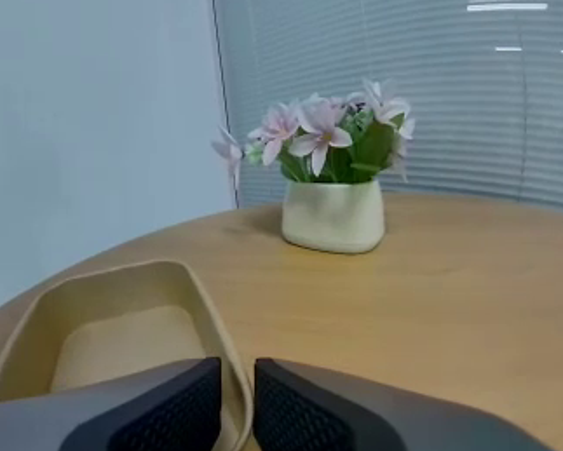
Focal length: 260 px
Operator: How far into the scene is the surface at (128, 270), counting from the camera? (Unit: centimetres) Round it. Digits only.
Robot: 16
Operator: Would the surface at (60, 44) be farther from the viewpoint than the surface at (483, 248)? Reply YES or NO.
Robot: YES
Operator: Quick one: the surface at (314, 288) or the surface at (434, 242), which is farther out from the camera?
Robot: surface at (434, 242)
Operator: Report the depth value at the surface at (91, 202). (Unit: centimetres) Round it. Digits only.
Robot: 76
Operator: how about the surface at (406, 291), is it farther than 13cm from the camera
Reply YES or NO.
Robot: YES
